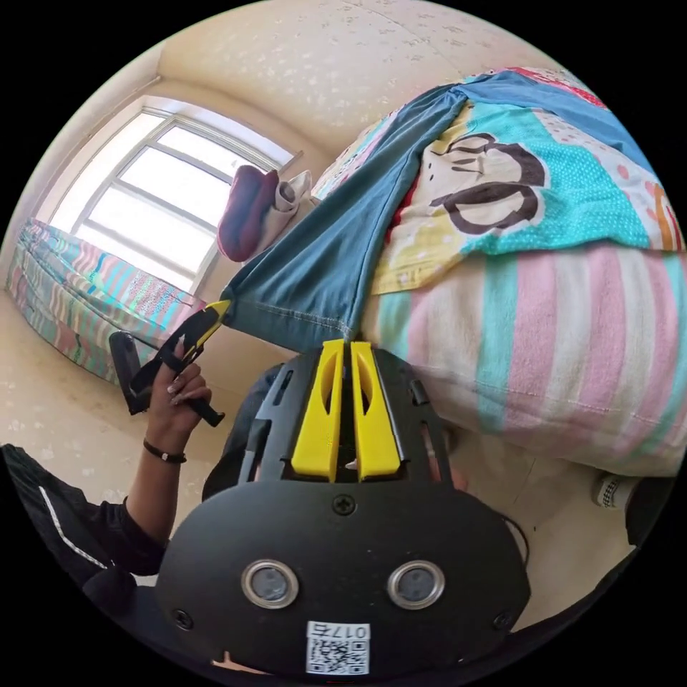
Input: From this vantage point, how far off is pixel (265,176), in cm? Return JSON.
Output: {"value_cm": 36}
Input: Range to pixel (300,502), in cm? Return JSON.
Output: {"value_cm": 4}
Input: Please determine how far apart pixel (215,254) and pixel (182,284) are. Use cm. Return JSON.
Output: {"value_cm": 38}
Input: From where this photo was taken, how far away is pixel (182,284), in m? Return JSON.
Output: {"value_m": 1.19}
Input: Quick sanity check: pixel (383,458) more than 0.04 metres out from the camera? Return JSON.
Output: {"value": true}
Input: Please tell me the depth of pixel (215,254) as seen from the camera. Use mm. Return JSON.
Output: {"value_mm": 1136}
